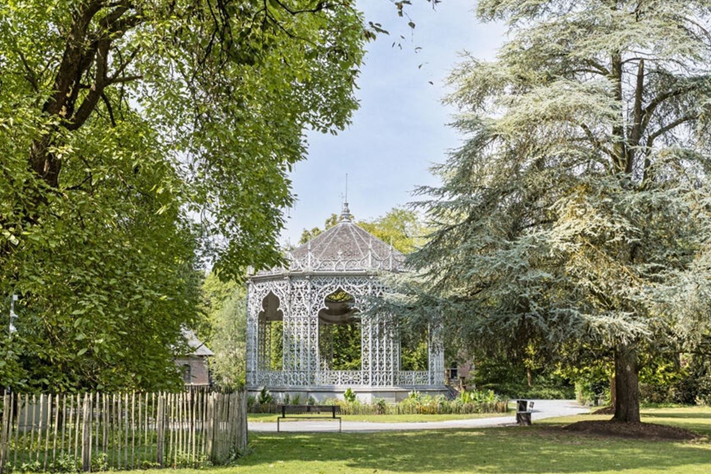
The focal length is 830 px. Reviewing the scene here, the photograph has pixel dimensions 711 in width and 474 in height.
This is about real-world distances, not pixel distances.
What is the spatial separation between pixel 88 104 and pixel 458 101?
36.3 feet

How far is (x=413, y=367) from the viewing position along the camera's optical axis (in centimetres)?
3924

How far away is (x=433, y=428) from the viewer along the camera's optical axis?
22.7 m

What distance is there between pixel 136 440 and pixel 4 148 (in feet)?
16.7

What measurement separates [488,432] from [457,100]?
920cm

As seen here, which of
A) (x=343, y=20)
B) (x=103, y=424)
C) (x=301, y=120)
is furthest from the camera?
(x=301, y=120)

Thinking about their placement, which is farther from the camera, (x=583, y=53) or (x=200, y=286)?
(x=200, y=286)

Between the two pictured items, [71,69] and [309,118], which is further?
[309,118]

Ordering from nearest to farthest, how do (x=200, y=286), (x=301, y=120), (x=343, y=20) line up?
1. (x=343, y=20)
2. (x=301, y=120)
3. (x=200, y=286)

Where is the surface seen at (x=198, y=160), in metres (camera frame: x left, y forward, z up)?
(2.89, 15.23, 1.41)

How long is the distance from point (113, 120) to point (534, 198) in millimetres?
11304

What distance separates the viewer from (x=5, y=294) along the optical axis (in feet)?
47.1

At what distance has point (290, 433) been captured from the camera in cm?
2091

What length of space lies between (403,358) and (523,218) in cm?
1762

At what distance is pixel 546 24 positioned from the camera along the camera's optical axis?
22225 mm

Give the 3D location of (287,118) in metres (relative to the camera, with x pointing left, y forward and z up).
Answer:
(1.40, 17.01, 2.45)

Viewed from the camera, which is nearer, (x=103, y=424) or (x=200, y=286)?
(x=103, y=424)

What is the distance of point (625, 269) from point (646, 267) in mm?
496

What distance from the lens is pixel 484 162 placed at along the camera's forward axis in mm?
22671

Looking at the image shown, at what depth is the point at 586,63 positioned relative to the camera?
22.7 meters

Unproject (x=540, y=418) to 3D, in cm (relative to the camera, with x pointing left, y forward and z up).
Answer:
(-614, 2775, -599)

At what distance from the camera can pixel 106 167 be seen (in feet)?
47.9

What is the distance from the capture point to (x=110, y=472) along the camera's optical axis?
42.6 ft
